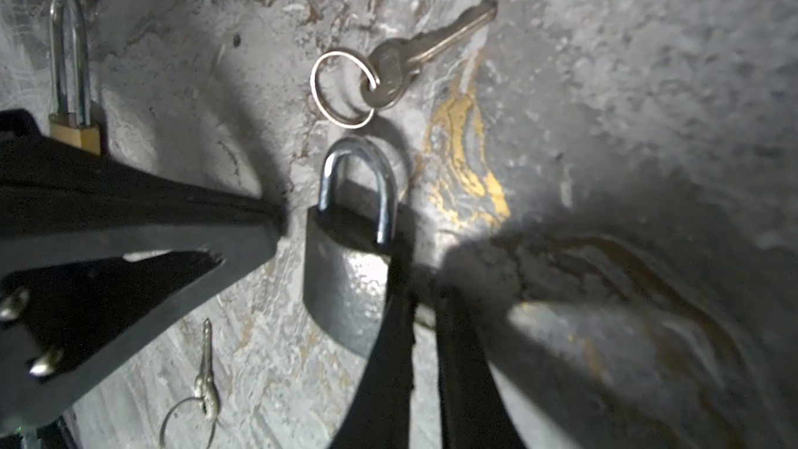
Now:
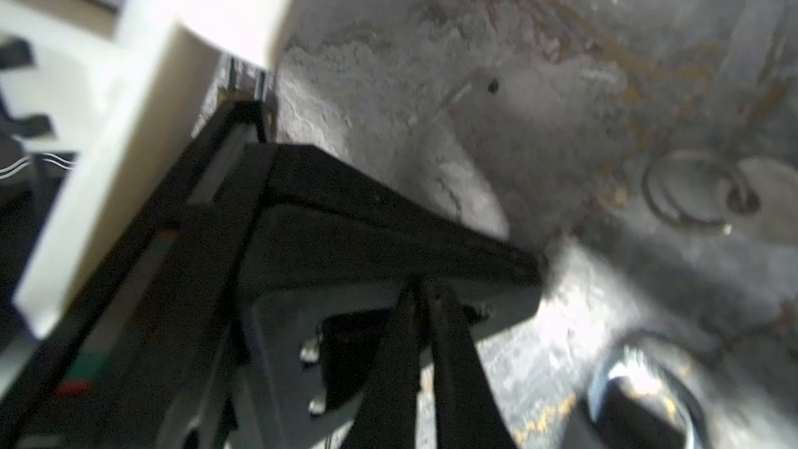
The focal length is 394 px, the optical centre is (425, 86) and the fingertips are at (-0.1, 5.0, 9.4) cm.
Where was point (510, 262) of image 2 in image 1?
[235, 209]
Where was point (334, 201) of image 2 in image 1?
[43, 178]
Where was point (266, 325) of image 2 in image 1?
out of view
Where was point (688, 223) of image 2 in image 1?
[359, 115]
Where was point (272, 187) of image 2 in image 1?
out of view
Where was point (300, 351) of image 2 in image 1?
out of view
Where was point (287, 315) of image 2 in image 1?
out of view
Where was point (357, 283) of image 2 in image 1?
[22, 239]
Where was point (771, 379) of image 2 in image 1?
[421, 221]
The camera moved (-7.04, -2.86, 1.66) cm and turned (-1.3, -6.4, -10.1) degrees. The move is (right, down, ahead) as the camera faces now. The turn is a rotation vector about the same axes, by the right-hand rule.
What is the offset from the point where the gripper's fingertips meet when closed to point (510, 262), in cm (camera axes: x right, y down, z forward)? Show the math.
Match in image 1: (235, 209)
Lens distortion: small
With the camera's turn undone = (235, 209) rotated by (1.3, 6.4, 10.1) degrees = (271, 164)
Disparity in x = 271 - 510 = -239 px
Pixels from centre = 271 - 425 = -154 px
Depth = (focal length · move right - pixels from centre · move ahead) / disparity = (394 · (-7.04) - (-154) · 1.66) / (-239) = (-2773.76 - (-255.64)) / (-239) = -2518.12 / (-239) = 10.5 cm
Right of the camera ≈ 2.3 cm
Down from the camera ≈ 4.4 cm
Offset = (right, down, depth) - fingertips = (2.3, 4.4, 10.5) - (-0.1, 5.0, 9.4) = (2.4, -0.6, 1.1) cm
Would the fingertips close on that exact spot? maybe
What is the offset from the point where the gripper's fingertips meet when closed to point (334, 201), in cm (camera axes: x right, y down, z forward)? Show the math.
Match in image 1: (43, 178)
Lens distortion: small
With the camera's turn undone = (43, 178) rotated by (1.3, 6.4, 10.1) degrees = (113, 102)
Disparity in x = 113 - 334 = -221 px
Pixels from centre = 113 - 425 = -312 px
Depth = (focal length · move right - pixels from centre · move ahead) / disparity = (394 · (-7.04) - (-312) · 1.66) / (-221) = (-2773.76 - (-517.92)) / (-221) = -2255.84 / (-221) = 10.2 cm
Right of the camera ≈ -2.4 cm
Down from the camera ≈ 2.8 cm
Offset = (right, down, depth) - fingertips = (-2.4, 2.8, 10.2) - (-0.1, 5.0, 9.4) = (-2.3, -2.2, 0.8) cm
Would the fingertips close on that exact spot? no
